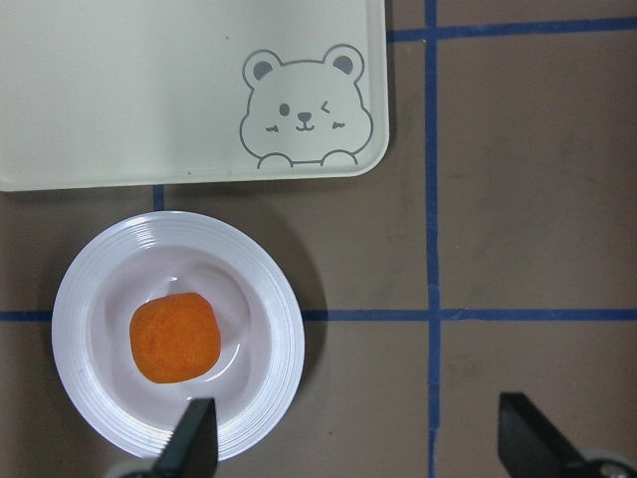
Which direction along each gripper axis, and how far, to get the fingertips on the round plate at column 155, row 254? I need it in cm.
The gripper should go 15.5 cm to the left, 2.3 cm up and 24.0 cm forward.
